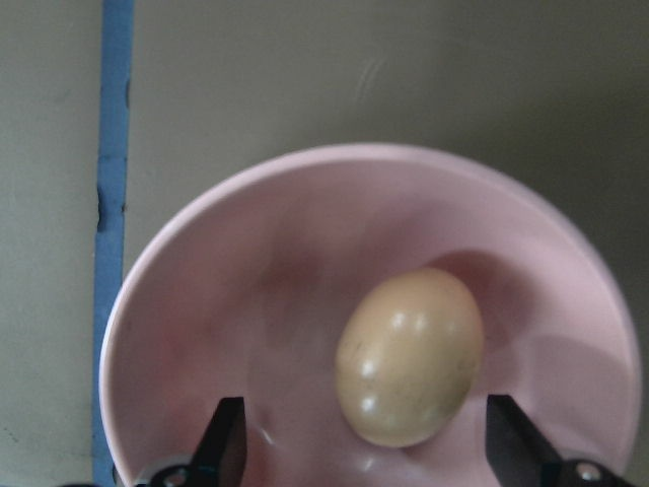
To grasp the tan egg at (x=412, y=356), the jaws have to slide right.
The camera is separated from the tan egg at (x=412, y=356) by 5.0 in.
